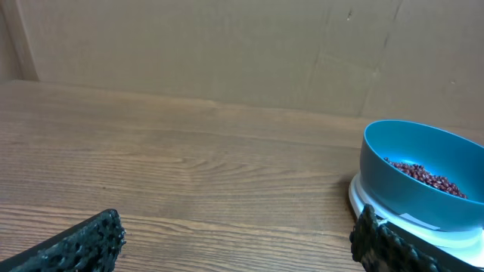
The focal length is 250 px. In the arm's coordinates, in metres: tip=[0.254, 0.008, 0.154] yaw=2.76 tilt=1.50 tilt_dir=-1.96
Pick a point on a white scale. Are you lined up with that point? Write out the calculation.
White scale: pixel (461, 242)
Going straight down, the gripper lands: below the image
Offset right in the image ≈ 0.256 m
Offset up in the image ≈ 0.108 m
Image right, in the arm's axes = (cos(yaw), sin(yaw)) = (cos(2.76), sin(2.76)) = (-0.928, 0.372)
Image up, in the arm's axes = (-sin(yaw), cos(yaw)) = (-0.372, -0.928)
Move = offset right · image right + offset up · image up = 0.256 · (-0.928, 0.372) + 0.108 · (-0.372, -0.928) = (-0.278, -0.005) m
Goal = tip + move = (0.254, 0.008) + (-0.278, -0.005) = (-0.024, 0.003) m
Distance to move = √((-0.278)² + (-0.005)²) = 0.278 m
Lined up (within 0.02 m)? 0.278 ≥ 0.02, so no
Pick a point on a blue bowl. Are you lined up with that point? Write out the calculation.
Blue bowl: pixel (412, 143)
Going straight down, the gripper lands: below the image
Offset right in the image ≈ 0.264 m
Offset up in the image ≈ 0.246 m
Image right, in the arm's axes = (cos(yaw), sin(yaw)) = (cos(2.76), sin(2.76)) = (-0.928, 0.372)
Image up, in the arm's axes = (-sin(yaw), cos(yaw)) = (-0.372, -0.928)
Move = offset right · image right + offset up · image up = 0.264 · (-0.928, 0.372) + 0.246 · (-0.372, -0.928) = (-0.337, -0.130) m
Goal = tip + move = (0.254, 0.008) + (-0.337, -0.130) = (-0.083, -0.122) m
Distance to move = √((-0.337)² + (-0.130)²) = 0.361 m
Lined up (within 0.02 m)? 0.361 ≥ 0.02, so no
